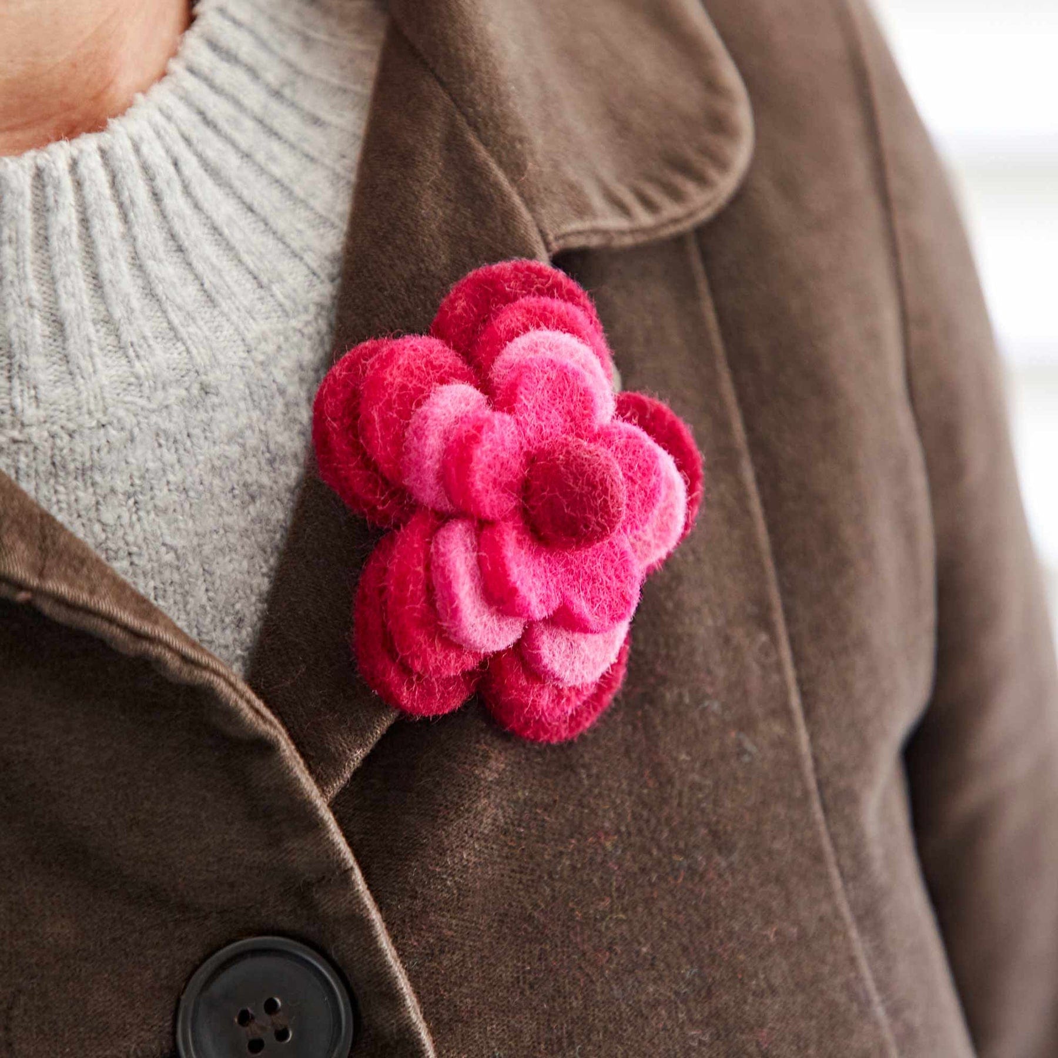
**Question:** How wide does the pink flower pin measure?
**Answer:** 7.4 cm

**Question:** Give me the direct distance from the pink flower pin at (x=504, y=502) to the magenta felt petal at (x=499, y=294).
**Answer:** 3.9 cm

